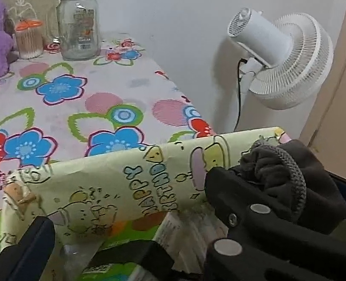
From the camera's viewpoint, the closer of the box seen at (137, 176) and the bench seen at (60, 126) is the box.
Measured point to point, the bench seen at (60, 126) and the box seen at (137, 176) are 19.8 centimeters apart.
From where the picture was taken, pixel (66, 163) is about 13.8 centimeters away.
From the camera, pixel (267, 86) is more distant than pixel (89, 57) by 17.5 centimeters.
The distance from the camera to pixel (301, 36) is 56.3 centimeters.
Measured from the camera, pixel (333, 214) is 10.5 centimeters away.
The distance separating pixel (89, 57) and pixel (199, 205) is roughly 37.4 centimeters.
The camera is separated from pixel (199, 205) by 20.0 centimeters.
